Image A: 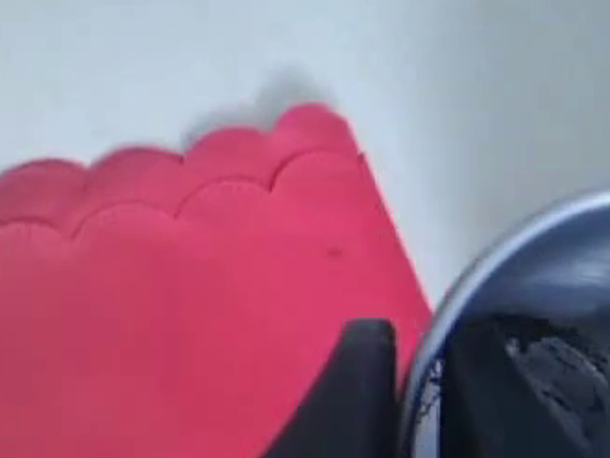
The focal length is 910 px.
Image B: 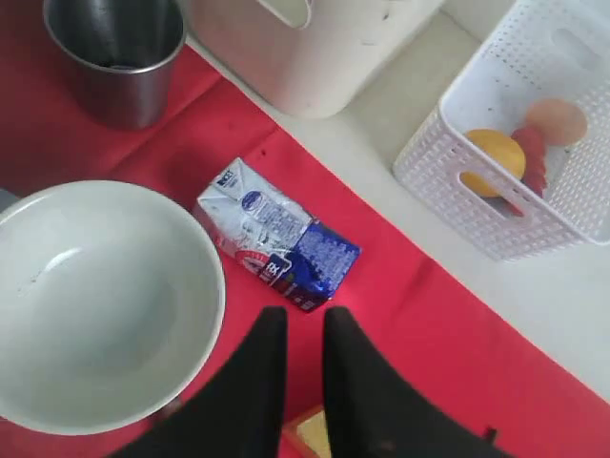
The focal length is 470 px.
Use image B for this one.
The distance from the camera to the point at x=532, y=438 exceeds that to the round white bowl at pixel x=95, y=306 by 5.3 cm.
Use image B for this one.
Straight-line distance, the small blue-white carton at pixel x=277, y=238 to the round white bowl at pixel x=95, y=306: 11.4 cm.
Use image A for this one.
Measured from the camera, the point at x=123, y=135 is 35.8 cm away.
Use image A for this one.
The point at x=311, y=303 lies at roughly 34.7 cm from the camera.
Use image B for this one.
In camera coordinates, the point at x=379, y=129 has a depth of 40.2 cm.
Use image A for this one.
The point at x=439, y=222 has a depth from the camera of 37.6 cm.
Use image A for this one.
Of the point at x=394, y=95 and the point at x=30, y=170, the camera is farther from the point at x=394, y=95.
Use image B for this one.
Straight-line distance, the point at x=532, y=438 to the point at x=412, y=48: 34.0 cm.
